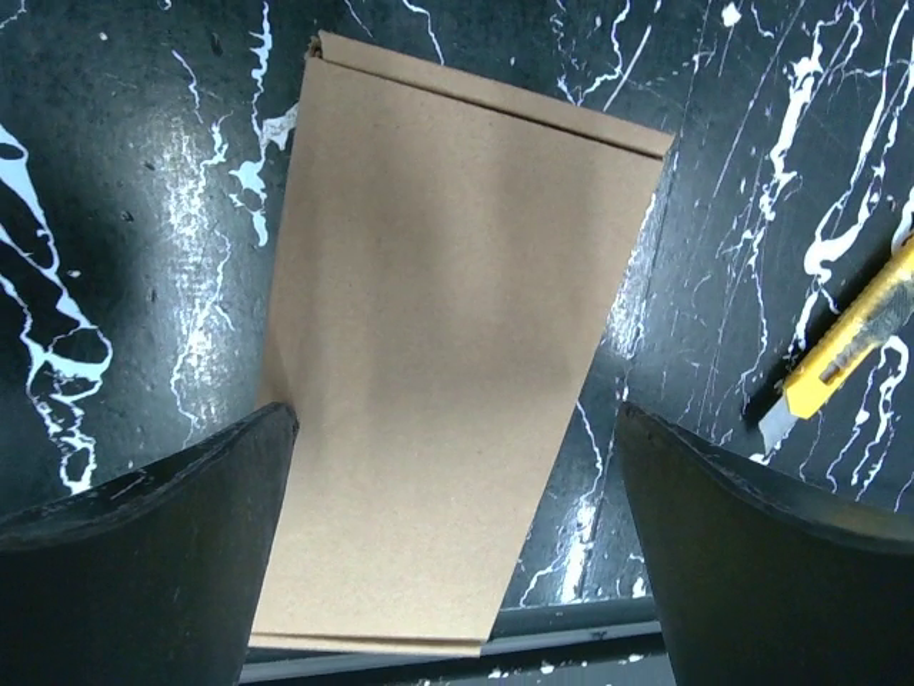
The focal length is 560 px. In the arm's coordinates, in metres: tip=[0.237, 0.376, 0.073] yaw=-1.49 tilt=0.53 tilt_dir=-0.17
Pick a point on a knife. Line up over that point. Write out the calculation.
Knife: at (880, 310)
Going straight down, the gripper lands at: (450, 402)
Offset right in the picture: about 0.182 m
Offset up in the picture: about 0.003 m
Picture right, in the arm's axes = (cos(yaw), sin(yaw)) = (cos(-1.49), sin(-1.49)) = (0.081, -0.997)
Picture up, in the arm's axes = (-sin(yaw), cos(yaw)) = (0.997, 0.081)
Move = offset right * picture right + offset up * picture up = 0.182 * (0.081, -0.997) + 0.003 * (0.997, 0.081) = (0.018, -0.181) m
Goal = tip + move = (0.237, 0.376) + (0.018, -0.181) = (0.255, 0.195) m
Length of the move = sqrt(0.018^2 + (-0.181)^2) = 0.182 m
Lined up before moving (within 0.02 m)? 0.182 >= 0.02, so no
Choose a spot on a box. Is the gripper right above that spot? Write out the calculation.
Box: at (464, 210)
Going straight down, the gripper lands at: (450, 402)
Offset right in the picture: about 0.004 m
Offset up in the picture: about 0.054 m
Picture right, in the arm's axes = (cos(yaw), sin(yaw)) = (cos(-1.49), sin(-1.49)) = (0.081, -0.997)
Picture up, in the arm's axes = (-sin(yaw), cos(yaw)) = (0.997, 0.081)
Move = offset right * picture right + offset up * picture up = 0.004 * (0.081, -0.997) + 0.054 * (0.997, 0.081) = (0.054, 0.000) m
Goal = tip + move = (0.237, 0.376) + (0.054, 0.000) = (0.291, 0.376) m
Length of the move = sqrt(0.054^2 + 0.000^2) = 0.054 m
Lined up (within 0.02 m)? 0.054 >= 0.02, so no
